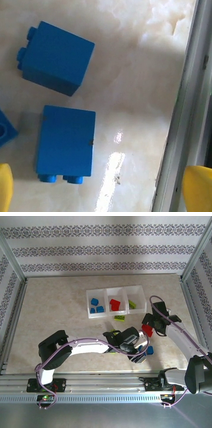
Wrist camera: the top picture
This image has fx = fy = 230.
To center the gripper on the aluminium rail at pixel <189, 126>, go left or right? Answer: right
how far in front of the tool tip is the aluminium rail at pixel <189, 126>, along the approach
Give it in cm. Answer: 9.9
